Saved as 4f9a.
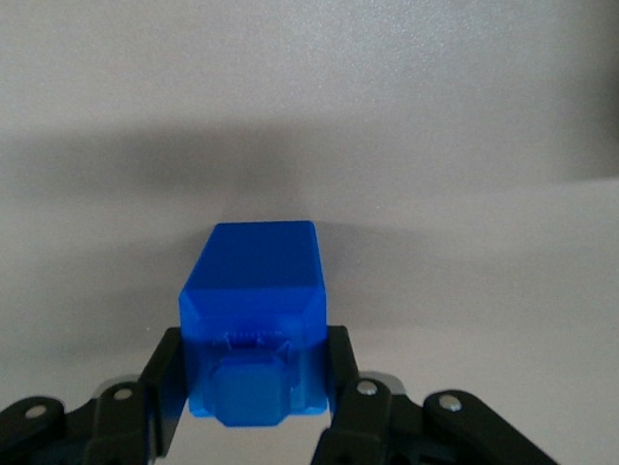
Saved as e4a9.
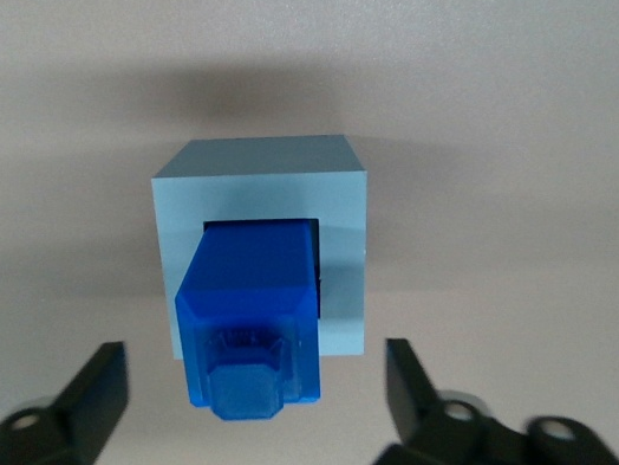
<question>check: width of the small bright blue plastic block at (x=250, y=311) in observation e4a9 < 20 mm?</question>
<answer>no</answer>
